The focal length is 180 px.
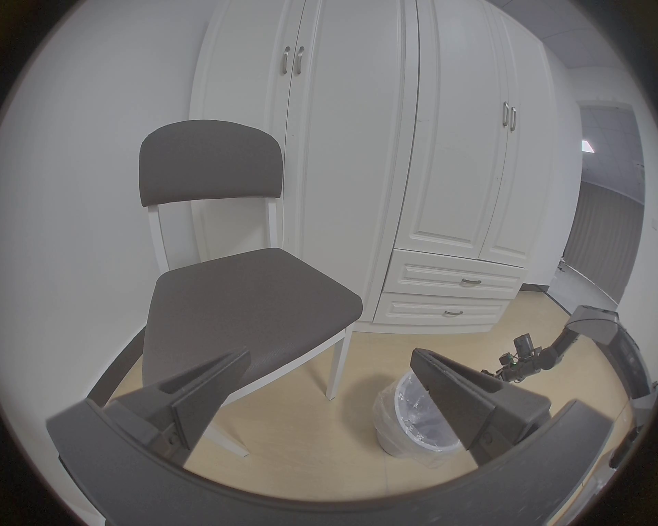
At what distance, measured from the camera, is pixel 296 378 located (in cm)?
57.9

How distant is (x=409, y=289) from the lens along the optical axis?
68.8 centimetres

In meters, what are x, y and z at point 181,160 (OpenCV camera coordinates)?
(-0.343, -0.240, 0.305)

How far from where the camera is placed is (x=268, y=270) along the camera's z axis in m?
0.412

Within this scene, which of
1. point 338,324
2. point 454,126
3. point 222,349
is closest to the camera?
point 222,349

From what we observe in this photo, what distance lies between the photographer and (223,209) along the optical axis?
583 millimetres

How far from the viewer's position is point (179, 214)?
2.376 ft

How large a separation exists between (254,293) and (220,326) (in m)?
0.098

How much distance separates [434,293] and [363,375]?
0.448m

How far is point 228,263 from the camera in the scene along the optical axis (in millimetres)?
425

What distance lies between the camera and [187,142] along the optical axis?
29.9 centimetres

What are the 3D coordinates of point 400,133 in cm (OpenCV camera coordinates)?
(22.2, -40.3, 45.4)

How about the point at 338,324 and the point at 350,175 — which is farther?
the point at 350,175

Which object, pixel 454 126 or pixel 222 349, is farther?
pixel 454 126

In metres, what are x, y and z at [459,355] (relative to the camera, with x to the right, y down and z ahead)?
(0.637, 0.453, 0.687)

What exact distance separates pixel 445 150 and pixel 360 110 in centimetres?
30.4

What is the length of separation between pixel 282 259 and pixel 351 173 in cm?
34.0

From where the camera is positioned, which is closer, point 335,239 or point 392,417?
point 392,417

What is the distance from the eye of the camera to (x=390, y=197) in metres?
0.548

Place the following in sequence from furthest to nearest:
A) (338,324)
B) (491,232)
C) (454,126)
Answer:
1. (491,232)
2. (454,126)
3. (338,324)

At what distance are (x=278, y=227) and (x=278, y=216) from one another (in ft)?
0.131

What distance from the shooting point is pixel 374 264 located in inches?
25.85

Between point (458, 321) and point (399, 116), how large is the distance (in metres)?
0.944
